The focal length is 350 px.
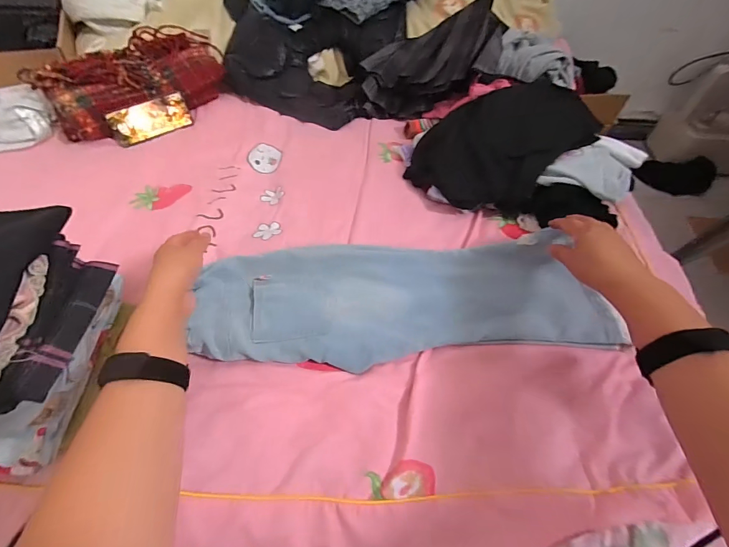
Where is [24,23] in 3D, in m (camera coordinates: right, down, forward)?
(-0.827, -0.607, 0.820)

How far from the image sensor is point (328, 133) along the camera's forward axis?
76.7 centimetres

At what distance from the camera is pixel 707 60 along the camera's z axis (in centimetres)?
124.2

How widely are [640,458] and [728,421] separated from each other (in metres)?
0.169

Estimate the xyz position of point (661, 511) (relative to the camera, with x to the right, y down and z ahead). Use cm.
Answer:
(27.8, 22.3, 33.8)

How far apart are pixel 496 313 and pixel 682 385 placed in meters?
0.218

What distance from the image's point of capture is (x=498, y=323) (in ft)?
1.601

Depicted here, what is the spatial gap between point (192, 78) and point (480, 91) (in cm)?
62.5

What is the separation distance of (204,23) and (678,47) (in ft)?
5.388

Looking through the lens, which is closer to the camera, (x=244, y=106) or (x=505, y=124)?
(x=505, y=124)

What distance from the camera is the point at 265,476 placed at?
36.8 cm

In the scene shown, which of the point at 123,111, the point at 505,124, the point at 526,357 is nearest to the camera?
the point at 526,357

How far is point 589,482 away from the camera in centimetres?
37.6

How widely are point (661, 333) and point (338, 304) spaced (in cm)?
34.4

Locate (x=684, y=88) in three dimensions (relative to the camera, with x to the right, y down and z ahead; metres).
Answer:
(1.188, -0.688, 1.318)

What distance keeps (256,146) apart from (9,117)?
1.738ft

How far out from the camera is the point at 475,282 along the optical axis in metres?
0.510

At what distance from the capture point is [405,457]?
1.300 ft

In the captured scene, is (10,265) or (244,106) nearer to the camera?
(10,265)

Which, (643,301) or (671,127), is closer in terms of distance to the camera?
(643,301)

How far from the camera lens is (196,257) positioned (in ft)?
1.292

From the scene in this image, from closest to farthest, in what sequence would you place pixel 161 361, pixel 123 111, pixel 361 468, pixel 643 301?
pixel 161 361 < pixel 643 301 < pixel 361 468 < pixel 123 111

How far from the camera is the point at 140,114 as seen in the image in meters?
0.729
